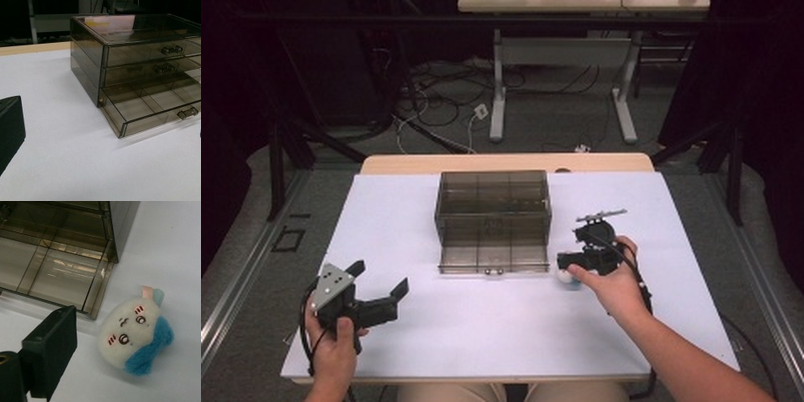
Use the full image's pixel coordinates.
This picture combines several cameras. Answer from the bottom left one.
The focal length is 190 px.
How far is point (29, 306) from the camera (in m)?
0.194
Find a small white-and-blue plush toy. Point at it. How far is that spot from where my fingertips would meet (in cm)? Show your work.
Where the fingertips would meet: pixel (138, 316), depth ≈ 11.2 cm
Small white-and-blue plush toy: pixel (137, 332), depth ≈ 14.3 cm
Forward = object depth - fingertip depth = 14.3 - 11.2 = 3.1 cm
Right of the fingertips ≈ 0.1 cm
Down from the fingertips ≈ 1.4 cm
Straight-line distance = √(forward² + right² + down²) = √(3.1² + 0.1² + 1.4²) = 3.4 cm
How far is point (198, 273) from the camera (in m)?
0.195
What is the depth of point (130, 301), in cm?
15.9
